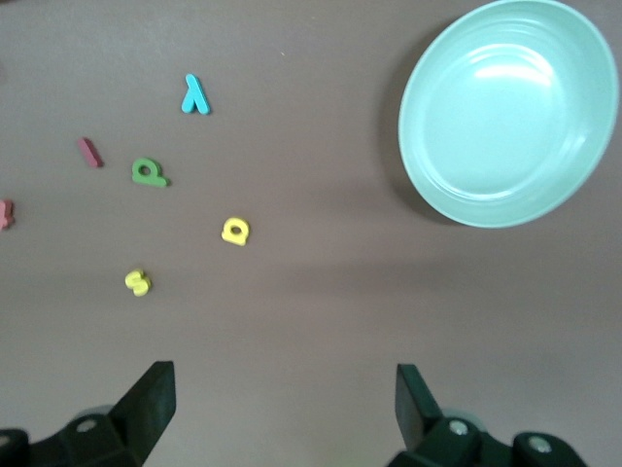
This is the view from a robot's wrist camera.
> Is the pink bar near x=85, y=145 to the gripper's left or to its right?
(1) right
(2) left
(2)
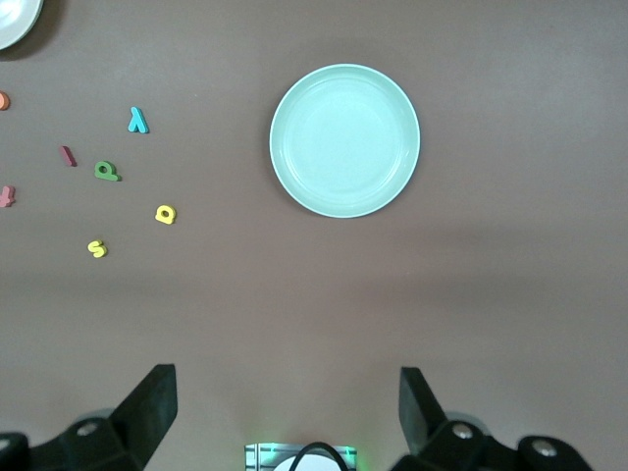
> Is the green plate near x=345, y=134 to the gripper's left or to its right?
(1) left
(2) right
(2)
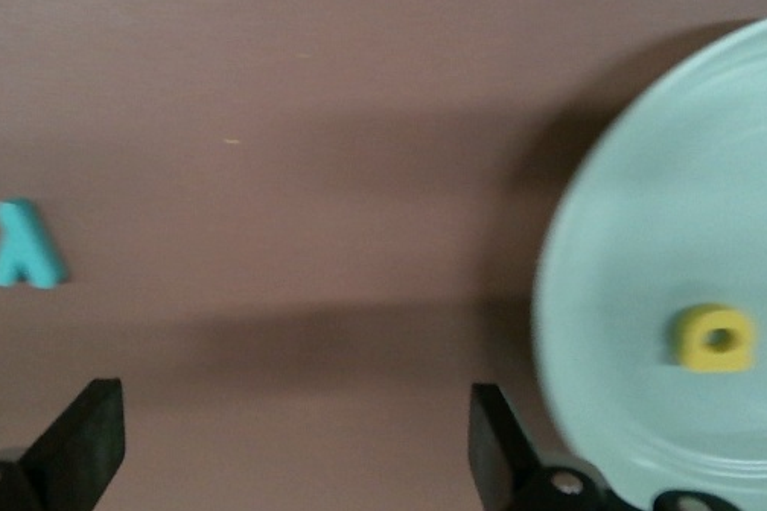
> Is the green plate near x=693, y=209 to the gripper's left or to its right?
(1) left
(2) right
(2)
